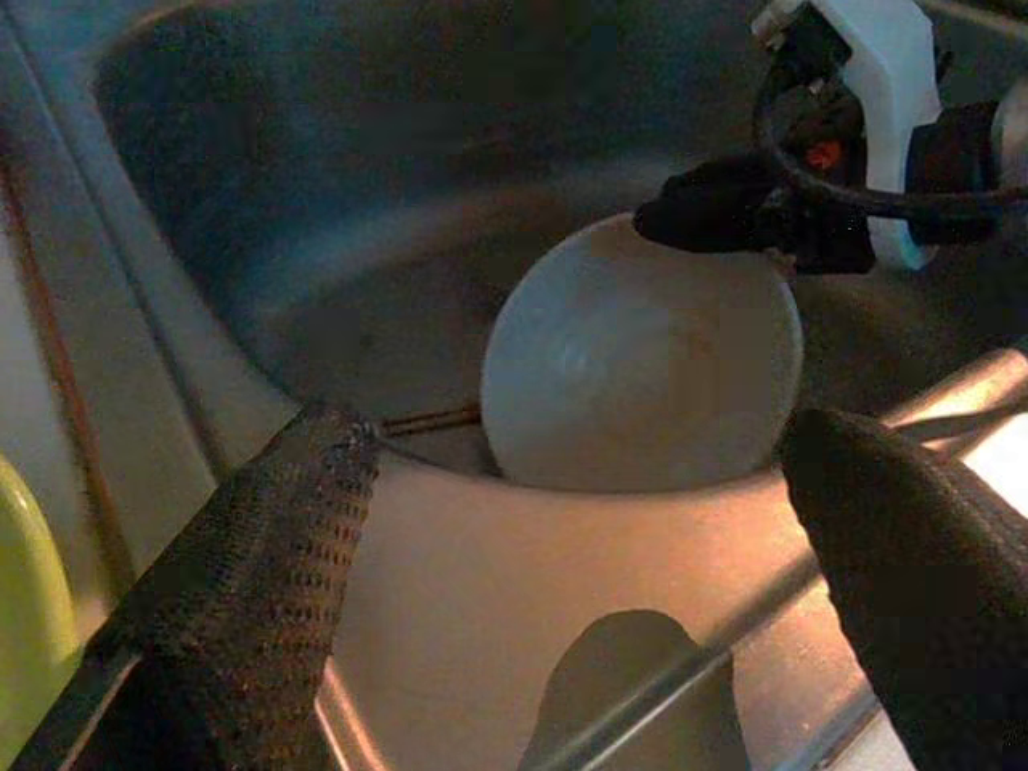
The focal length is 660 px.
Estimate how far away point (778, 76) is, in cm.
21.2
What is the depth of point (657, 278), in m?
0.327
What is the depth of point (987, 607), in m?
0.061
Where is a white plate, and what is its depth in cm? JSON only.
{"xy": [641, 352], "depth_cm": 32.8}
